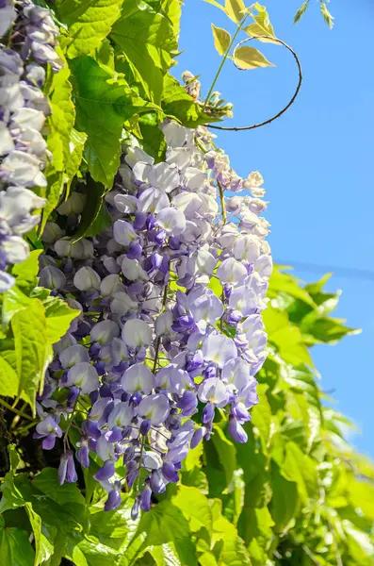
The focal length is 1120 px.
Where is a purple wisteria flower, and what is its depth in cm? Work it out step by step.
Location: (158, 316)
Edge pixels: (116, 506), (198, 129)
Size in the image = √((198 − 116)² + (506 − 129)²) = 386 px
Real size ≈ 25.6 cm
Distance from the camera = focal length × real size ÷ size in the image = 1120 × 25.6 ÷ 386 = 74.3 cm
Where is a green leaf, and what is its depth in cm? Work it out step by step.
Location: (60, 140)
Edge pixels: (41, 232), (58, 49)
Size in the image = √((58 − 41)² + (232 − 49)²) = 184 px
Real size ≈ 10.7 cm
Distance from the camera = focal length × real size ÷ size in the image = 1120 × 10.7 ÷ 184 = 65.1 cm
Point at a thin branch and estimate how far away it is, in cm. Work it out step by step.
Location: (227, 55)
Edge pixels: (203, 110), (253, 5)
Size in the image = √((253 − 203)² + (110 − 5)²) = 116 px
Real size ≈ 8.6 cm
Distance from the camera = focal length × real size ÷ size in the image = 1120 × 8.6 ÷ 116 = 83.0 cm
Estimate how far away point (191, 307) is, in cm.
73.5
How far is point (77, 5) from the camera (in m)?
0.71
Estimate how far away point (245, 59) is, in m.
0.82
